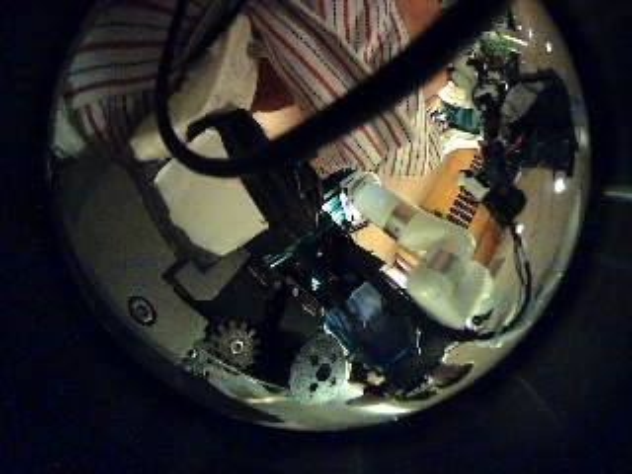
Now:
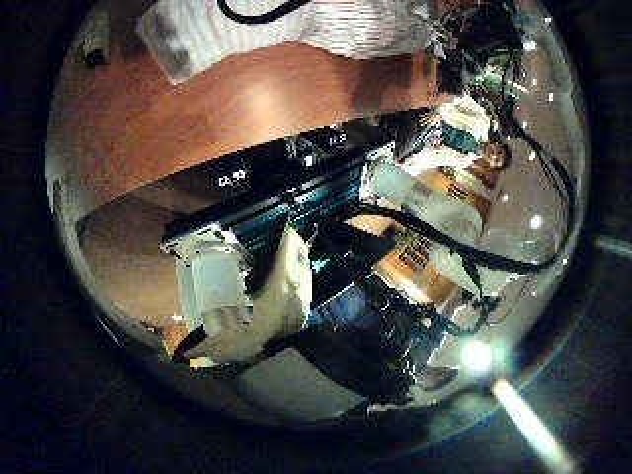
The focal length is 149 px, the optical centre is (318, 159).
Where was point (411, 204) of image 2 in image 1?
[392, 230]
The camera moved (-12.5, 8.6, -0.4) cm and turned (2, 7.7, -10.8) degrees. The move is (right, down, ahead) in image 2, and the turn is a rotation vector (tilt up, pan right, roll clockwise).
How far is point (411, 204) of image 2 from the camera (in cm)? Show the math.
Same point in image 1: (392, 230)
Lens distortion: too large to triangulate
Depth by eye ≈ 30.0 cm
